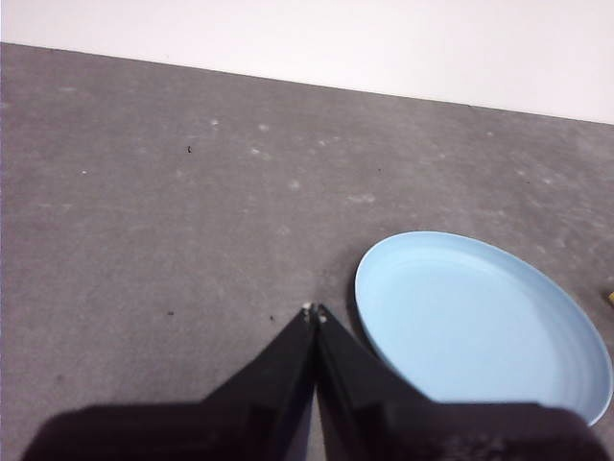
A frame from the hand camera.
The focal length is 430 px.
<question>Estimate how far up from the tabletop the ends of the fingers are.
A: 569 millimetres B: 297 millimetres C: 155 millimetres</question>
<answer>C</answer>
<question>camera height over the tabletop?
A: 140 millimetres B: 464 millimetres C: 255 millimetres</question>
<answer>C</answer>
